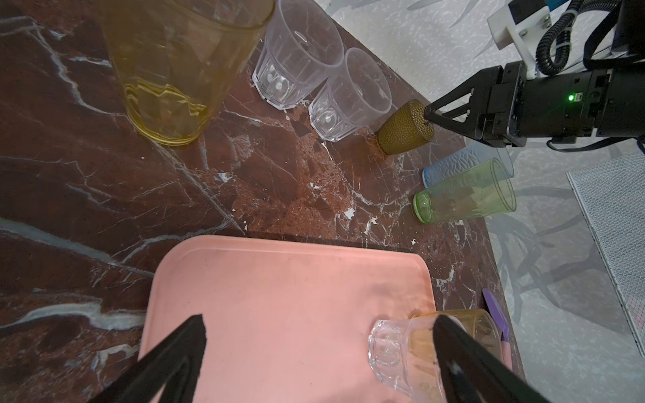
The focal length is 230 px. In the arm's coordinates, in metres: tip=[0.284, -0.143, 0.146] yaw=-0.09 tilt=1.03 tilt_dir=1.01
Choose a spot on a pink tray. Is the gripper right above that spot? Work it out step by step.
Pink tray: pixel (279, 279)
Spot straight below the gripper: (223, 318)
Gap right in the picture: about 0.049 m
Gap up in the picture: about 0.032 m
Picture right, in the arm's axes = (cos(yaw), sin(yaw)) = (cos(-0.09), sin(-0.09)) = (0.996, -0.090)
Picture up, in the arm's axes = (-sin(yaw), cos(yaw)) = (0.090, 0.996)
Move = gap right * picture right + gap up * picture up = 0.049 * (0.996, -0.090) + 0.032 * (0.090, 0.996) = (0.052, 0.027) m
Target = tip + move = (0.284, -0.143) + (0.052, 0.027) = (0.336, -0.116) m
Distance to move = sqrt(0.052^2 + 0.027^2) = 0.059 m
Lined up (within 0.02 m)? 0.059 >= 0.02, so no
